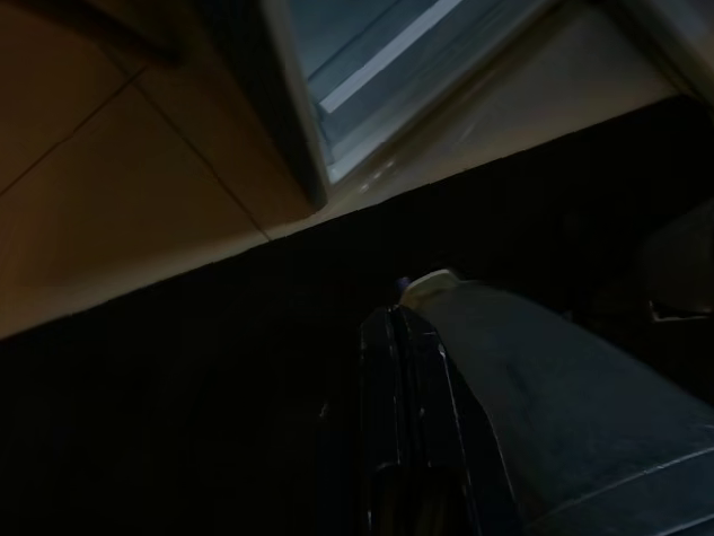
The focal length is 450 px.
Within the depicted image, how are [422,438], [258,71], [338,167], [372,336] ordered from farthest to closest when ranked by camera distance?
[338,167] → [258,71] → [372,336] → [422,438]

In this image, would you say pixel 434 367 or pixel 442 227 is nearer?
pixel 434 367

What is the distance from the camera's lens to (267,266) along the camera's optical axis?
0.643 metres

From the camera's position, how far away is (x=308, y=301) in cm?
63.9

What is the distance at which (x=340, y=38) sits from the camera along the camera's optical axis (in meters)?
0.361

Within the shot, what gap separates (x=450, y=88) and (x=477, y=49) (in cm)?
5.6

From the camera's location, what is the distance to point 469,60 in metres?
0.565

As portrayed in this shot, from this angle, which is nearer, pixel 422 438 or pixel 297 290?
pixel 422 438

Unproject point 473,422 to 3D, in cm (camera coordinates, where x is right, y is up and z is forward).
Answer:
(1.8, -2.4, 7.0)

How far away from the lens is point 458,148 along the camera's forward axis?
2.119ft

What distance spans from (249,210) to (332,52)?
13.02 inches

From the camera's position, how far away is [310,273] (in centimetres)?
64.1

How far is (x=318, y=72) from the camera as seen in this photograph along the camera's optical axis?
1.168 ft

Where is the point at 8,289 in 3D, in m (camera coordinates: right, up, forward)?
(-0.520, -0.032, 0.660)

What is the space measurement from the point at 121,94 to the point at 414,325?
2.443ft

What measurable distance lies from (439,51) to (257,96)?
1.209ft

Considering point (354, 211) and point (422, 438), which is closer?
point (422, 438)

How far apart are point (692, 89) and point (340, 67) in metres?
0.584

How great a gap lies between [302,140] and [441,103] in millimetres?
351

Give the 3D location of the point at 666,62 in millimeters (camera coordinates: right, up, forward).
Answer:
(447, 297, 634)

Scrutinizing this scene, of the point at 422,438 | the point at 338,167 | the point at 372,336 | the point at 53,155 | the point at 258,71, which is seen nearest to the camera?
the point at 422,438

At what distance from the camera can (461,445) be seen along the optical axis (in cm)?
6.7

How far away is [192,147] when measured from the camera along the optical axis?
0.658 meters
